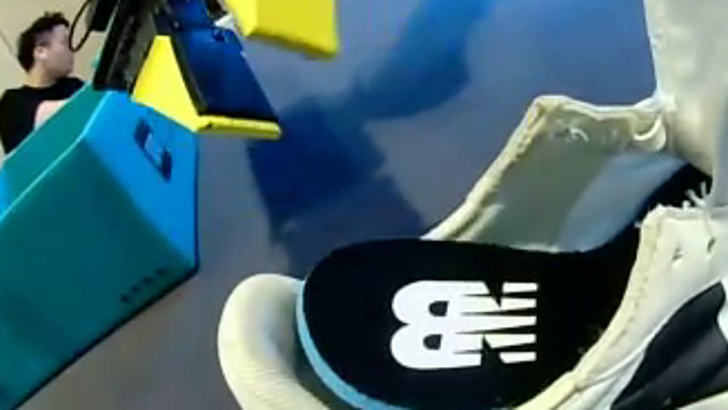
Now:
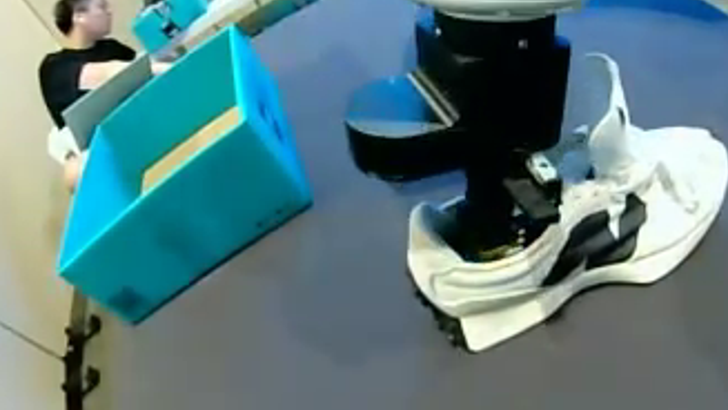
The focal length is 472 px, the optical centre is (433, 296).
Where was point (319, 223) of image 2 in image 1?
[200, 294]
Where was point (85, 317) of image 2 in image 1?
hidden
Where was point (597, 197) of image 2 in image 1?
[713, 252]
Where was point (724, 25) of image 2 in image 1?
out of view
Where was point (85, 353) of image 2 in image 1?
out of view
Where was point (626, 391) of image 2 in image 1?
out of view
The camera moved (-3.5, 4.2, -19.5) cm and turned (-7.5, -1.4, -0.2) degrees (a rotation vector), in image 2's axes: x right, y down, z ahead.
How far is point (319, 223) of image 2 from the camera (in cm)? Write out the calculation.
Match in image 1: (200, 294)
Lens distortion: too large to triangulate
Depth by eye: about 50.7 cm
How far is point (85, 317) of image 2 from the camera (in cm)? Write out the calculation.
Match in image 1: hidden, so can't triangulate
Depth by eye: about 194.7 cm
